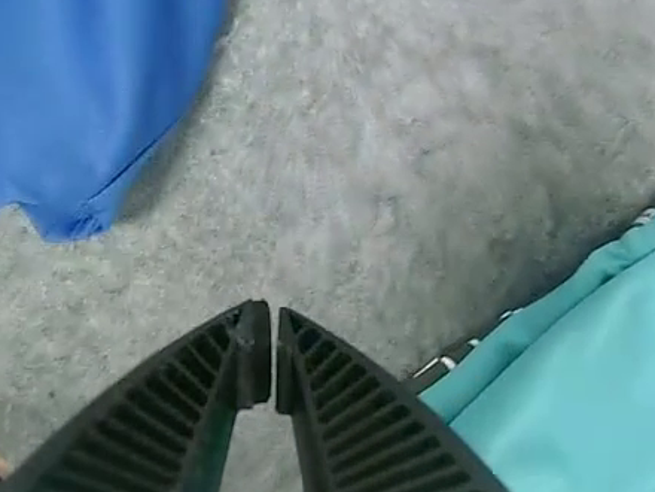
Please tell me whether the point at (x=112, y=455) or the point at (x=177, y=273) is farther from the camera. -> point at (x=177, y=273)
In three-dimensional space, how far apart are the point at (x=177, y=273) and the point at (x=499, y=275) (centimeters)? Leave out the unit. -> 14.1
Can you tell if the point at (x=152, y=145) is more than 20cm away from the camera? Yes or no? -> Yes.
How much distance lies between the point at (x=152, y=145) and the point at (x=636, y=139), point to point (centimeters)? Leave out the unit. -> 21.4
